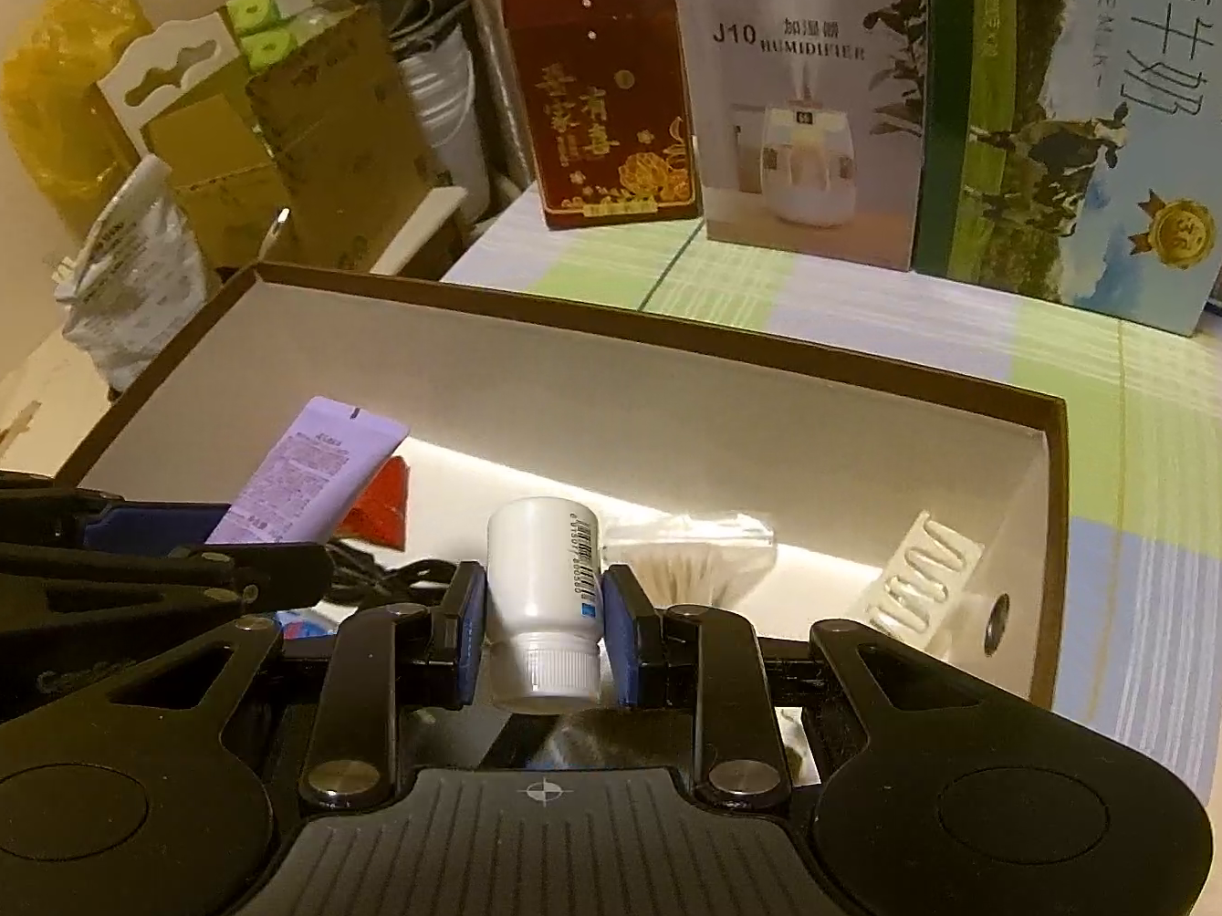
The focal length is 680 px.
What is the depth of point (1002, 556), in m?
0.181
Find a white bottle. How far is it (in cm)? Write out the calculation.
Position in the image: (546, 598)
Opposite edges: (543, 496), (545, 713)
Span in pixels = sqrt((545 - 543)^2 + (713 - 496)^2) = 217 px
True span ≈ 4.4 cm
Distance from the camera = focal length * true span / span in pixels = 680 * 4.4 / 217 = 13.8 cm
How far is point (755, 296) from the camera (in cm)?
38.1
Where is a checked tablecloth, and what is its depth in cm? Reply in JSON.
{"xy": [1130, 370], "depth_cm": 27.7}
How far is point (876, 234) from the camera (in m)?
0.358
